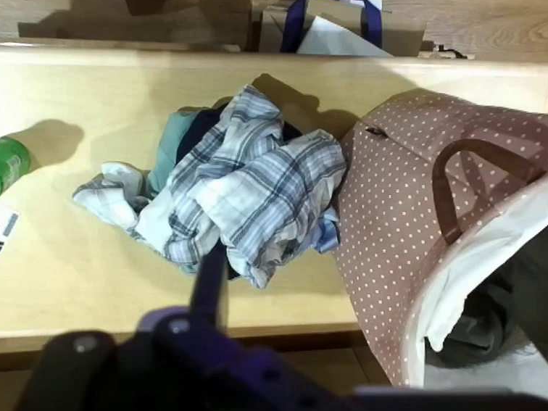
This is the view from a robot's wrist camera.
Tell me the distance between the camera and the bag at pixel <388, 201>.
716 millimetres
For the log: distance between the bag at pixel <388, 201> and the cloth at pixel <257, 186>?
179 millimetres
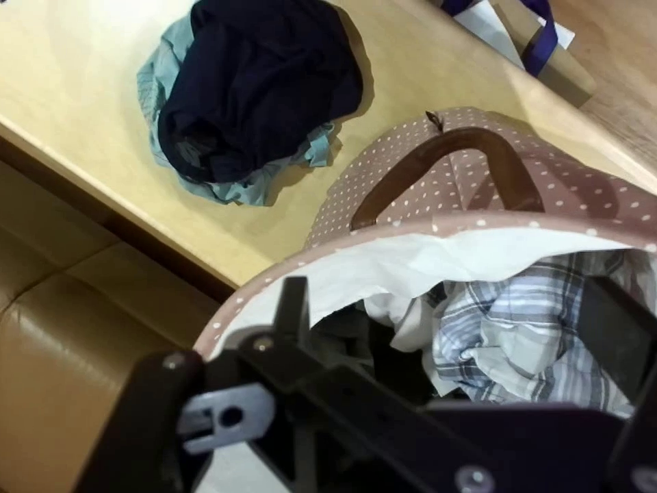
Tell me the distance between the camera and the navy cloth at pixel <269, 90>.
567 millimetres
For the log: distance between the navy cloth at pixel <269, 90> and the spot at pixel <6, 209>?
887 millimetres
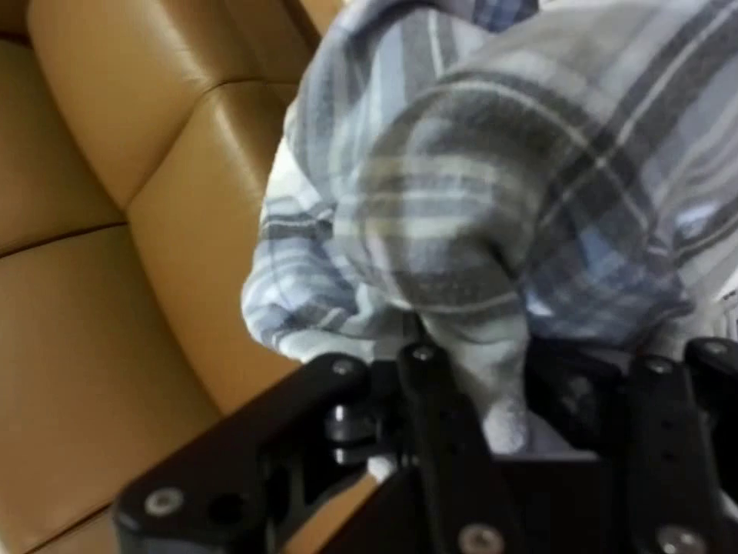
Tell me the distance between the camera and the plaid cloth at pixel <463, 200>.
120 millimetres
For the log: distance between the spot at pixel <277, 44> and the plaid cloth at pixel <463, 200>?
1234 millimetres
